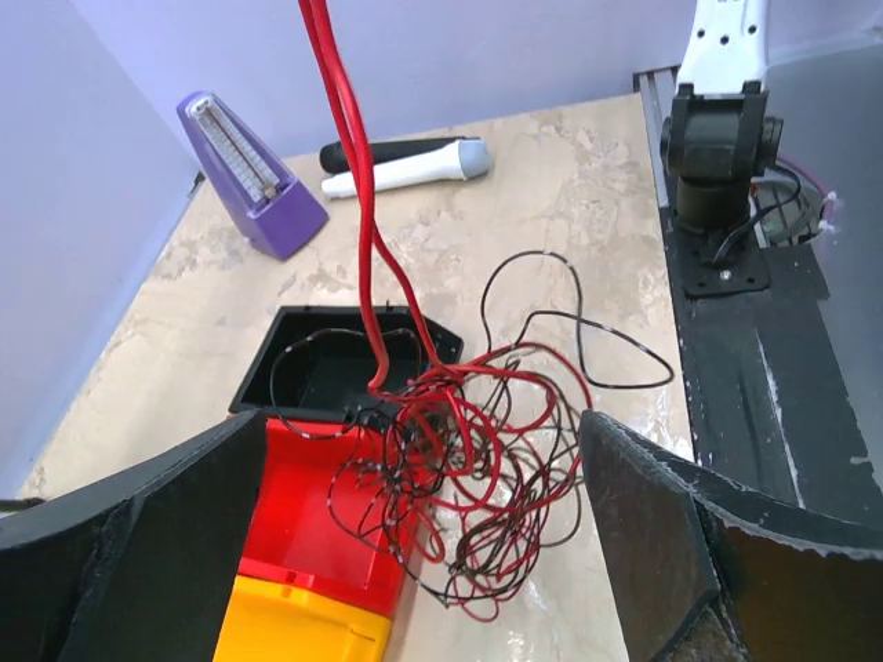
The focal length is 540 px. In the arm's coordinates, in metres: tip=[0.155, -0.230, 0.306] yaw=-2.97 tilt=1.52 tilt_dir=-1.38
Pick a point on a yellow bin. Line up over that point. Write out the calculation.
Yellow bin: at (273, 621)
Going straight down, the gripper lands at: (564, 628)
Gap right in the image ≈ -0.228 m
Gap up in the image ≈ 0.016 m
Image right, in the arm's axes = (cos(yaw), sin(yaw)) = (cos(-2.97), sin(-2.97)) = (-0.985, -0.171)
Image up, in the arm's axes = (-sin(yaw), cos(yaw)) = (0.171, -0.985)
Move = gap right × image right + gap up × image up = -0.228 × (-0.985, -0.171) + 0.016 × (0.171, -0.985) = (0.227, 0.023) m
Target = tip + move = (0.155, -0.230) + (0.227, 0.023) = (0.382, -0.207) m
Distance to move = √(0.227² + 0.023²) = 0.228 m
Lined up before the move (within 0.02 m)? 0.228 ≥ 0.02, so no
